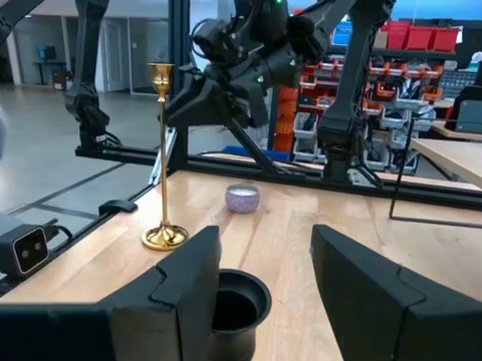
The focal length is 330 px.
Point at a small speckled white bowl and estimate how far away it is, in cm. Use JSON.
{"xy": [242, 194], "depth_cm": 56.2}
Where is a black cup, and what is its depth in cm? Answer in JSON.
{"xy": [244, 300], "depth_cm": 12.1}
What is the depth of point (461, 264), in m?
0.451
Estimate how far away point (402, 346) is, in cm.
5.8
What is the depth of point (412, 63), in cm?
198.8
